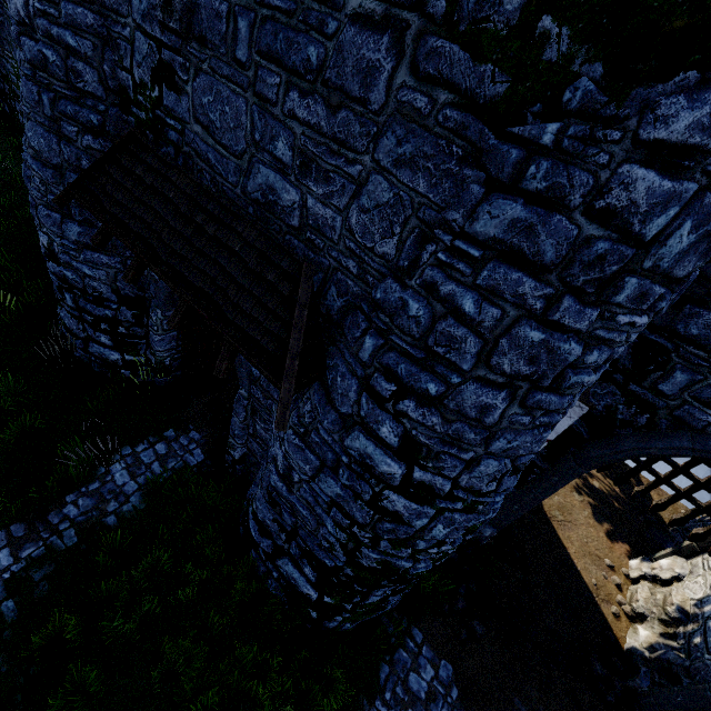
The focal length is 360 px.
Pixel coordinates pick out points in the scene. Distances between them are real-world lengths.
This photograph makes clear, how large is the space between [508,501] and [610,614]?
5.47m

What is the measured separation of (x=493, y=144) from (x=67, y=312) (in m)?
10.4

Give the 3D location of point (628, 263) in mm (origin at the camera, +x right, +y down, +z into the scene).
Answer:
(2210, -743, 2881)

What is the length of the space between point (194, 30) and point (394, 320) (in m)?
4.60

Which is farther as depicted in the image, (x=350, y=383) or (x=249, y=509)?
(x=249, y=509)

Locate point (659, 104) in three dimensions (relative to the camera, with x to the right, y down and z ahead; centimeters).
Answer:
(210, -173, 245)

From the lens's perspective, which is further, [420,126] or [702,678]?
[702,678]

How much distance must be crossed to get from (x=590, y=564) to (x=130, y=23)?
649 inches

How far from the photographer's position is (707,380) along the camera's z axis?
212 inches

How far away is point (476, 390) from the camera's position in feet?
12.5

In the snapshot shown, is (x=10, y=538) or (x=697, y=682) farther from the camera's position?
(x=697, y=682)

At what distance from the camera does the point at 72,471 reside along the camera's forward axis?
767 centimetres

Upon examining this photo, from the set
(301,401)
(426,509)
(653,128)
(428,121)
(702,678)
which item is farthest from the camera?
(702,678)

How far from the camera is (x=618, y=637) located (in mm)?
9586

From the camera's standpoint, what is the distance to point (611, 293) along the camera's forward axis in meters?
3.00

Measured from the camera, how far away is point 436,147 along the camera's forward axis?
3.38 metres

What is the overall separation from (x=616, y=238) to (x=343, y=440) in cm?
372

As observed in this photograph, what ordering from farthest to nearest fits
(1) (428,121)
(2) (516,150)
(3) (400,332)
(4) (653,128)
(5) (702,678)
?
(5) (702,678) > (3) (400,332) > (1) (428,121) > (2) (516,150) > (4) (653,128)

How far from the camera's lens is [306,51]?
3.80 m

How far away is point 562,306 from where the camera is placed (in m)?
3.14

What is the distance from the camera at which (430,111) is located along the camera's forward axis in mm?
3289

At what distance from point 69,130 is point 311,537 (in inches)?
337

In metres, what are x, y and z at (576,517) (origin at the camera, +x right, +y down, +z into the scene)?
(7.47, 5.48, 12.05)
